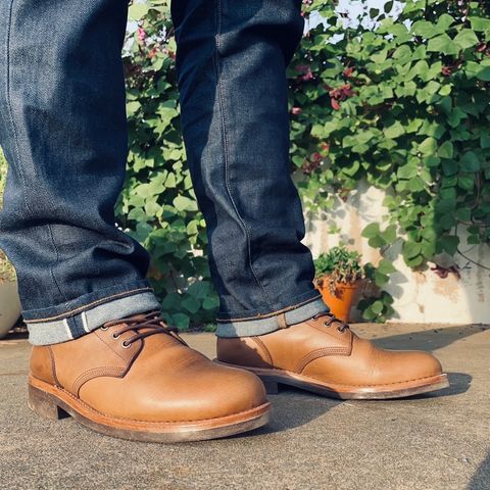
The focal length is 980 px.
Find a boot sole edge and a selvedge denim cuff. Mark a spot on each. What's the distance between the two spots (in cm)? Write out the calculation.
Boot sole edge: at (140, 430), depth ≈ 109.5 cm
Selvedge denim cuff: at (91, 316), depth ≈ 114.9 cm
Offset across the image ≈ 13.8 cm
Depth offset = 114.9 − 109.5 = 5.4 cm
Total distance = √(offset across the image² + depth offset²) = √(13.8² + 5.4²) = 14.8 cm
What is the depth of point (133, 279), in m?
1.174
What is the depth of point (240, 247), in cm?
134.3
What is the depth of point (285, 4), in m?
1.383
